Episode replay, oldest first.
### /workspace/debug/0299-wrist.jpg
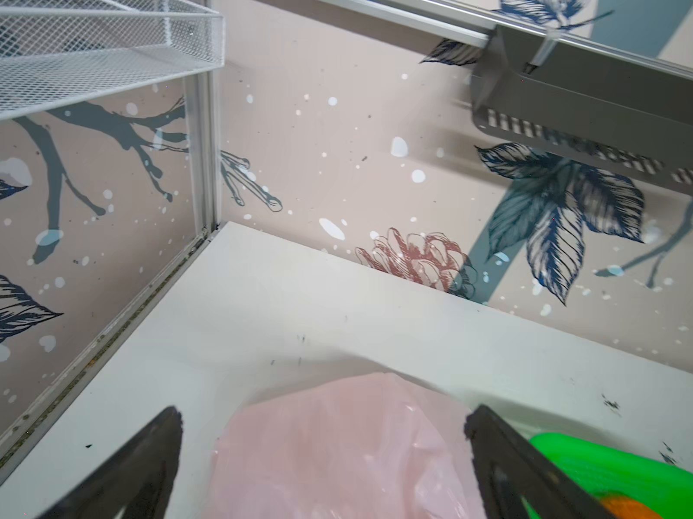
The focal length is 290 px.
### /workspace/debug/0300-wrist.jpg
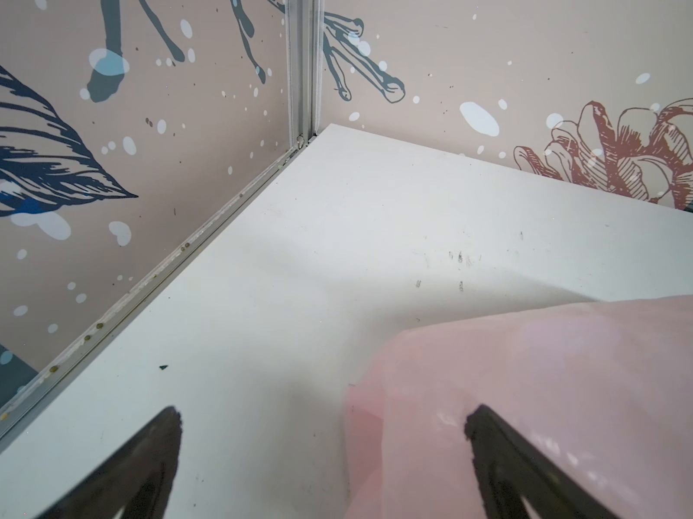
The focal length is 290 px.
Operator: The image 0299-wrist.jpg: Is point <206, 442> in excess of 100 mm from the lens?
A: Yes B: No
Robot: A
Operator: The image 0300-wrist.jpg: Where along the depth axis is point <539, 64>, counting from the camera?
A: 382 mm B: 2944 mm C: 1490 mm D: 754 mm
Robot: A
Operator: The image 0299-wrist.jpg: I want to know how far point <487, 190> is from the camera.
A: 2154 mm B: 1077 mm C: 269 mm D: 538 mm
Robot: D
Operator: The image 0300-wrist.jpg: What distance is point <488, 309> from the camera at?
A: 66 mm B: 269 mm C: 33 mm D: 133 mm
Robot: B
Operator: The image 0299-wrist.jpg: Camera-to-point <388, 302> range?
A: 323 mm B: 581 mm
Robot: B
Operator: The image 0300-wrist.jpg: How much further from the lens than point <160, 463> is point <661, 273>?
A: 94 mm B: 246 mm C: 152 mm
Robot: B
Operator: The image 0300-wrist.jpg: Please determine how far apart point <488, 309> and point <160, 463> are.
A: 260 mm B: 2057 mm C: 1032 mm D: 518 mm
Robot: A
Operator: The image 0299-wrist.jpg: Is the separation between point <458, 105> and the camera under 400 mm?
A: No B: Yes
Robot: A
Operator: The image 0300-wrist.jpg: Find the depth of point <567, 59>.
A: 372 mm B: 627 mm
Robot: A
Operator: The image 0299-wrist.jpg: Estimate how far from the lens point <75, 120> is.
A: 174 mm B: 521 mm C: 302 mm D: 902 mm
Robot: C
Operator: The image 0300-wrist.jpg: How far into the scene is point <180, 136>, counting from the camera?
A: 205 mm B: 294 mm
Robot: B
